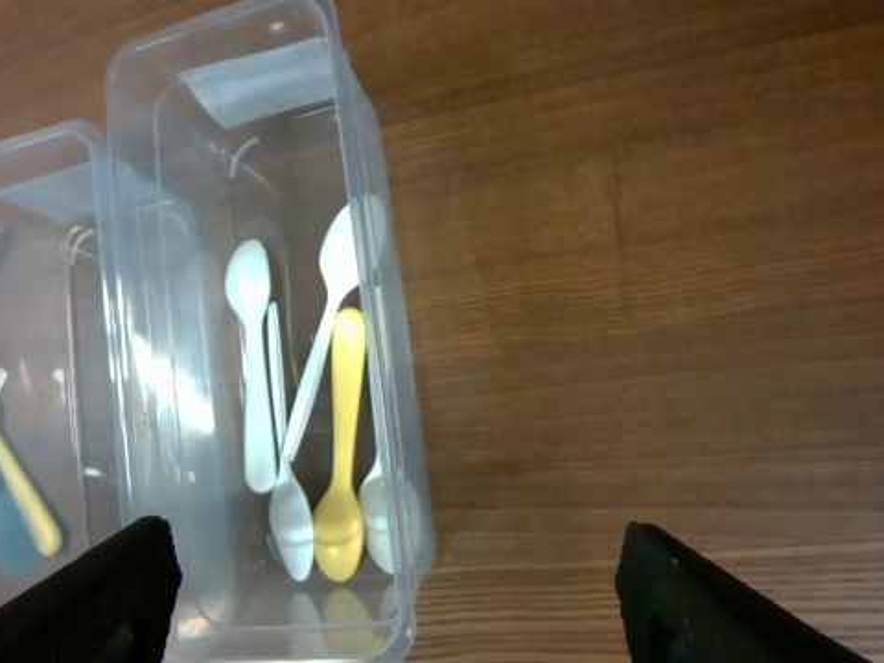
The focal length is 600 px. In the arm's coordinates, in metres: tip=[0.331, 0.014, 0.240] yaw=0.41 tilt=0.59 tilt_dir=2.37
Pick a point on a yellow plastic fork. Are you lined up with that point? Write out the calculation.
Yellow plastic fork: at (6, 468)
Spot straight below the gripper: (506, 439)
Gap right in the image ~ -0.354 m
Gap up in the image ~ -0.030 m
Image right, in the arm's axes = (cos(yaw), sin(yaw)) = (cos(0.41), sin(0.41)) = (0.917, 0.399)
Image up, in the arm's axes = (-sin(yaw), cos(yaw)) = (-0.399, 0.917)
Move = gap right * image right + gap up * image up = -0.354 * (0.917, 0.399) + (-0.030) * (-0.399, 0.917) = (-0.313, -0.169) m
Goal = tip + move = (0.331, 0.014) + (-0.313, -0.169) = (0.018, -0.155) m
Length of the move = sqrt((-0.313)**2 + (-0.169)**2) = 0.356 m
Lined up (within 0.02 m)? 0.356 >= 0.02, so no
